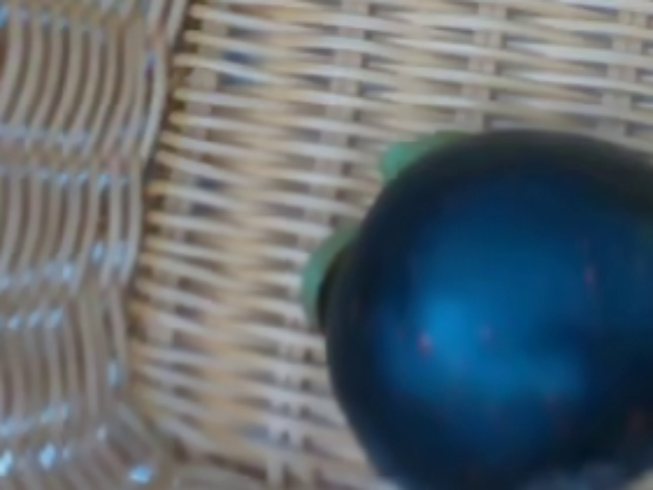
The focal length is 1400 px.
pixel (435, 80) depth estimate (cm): 27.3
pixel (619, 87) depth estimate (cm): 26.9
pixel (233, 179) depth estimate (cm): 27.6
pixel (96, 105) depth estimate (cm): 25.2
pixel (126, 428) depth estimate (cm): 26.8
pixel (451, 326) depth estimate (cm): 19.6
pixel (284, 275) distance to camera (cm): 27.4
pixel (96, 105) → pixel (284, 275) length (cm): 5.0
